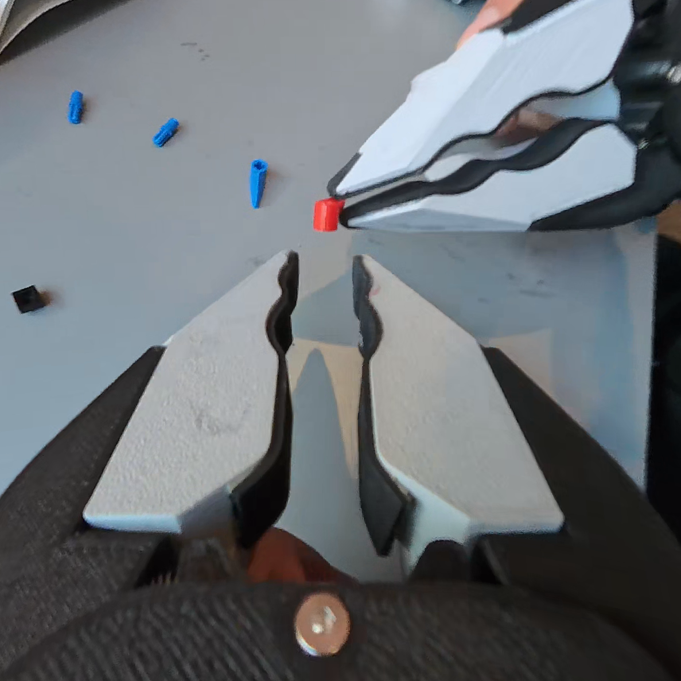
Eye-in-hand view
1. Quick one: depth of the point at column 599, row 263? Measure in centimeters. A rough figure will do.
24 cm.
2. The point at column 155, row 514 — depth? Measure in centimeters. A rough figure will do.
It's 7 cm away.
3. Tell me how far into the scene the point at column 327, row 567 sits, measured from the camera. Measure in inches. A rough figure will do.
Around 6 in.
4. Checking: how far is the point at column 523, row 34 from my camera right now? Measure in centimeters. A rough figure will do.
Looks like 13 cm.
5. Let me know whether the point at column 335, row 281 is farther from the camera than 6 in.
yes
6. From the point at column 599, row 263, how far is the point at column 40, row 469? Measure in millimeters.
approx 258 mm
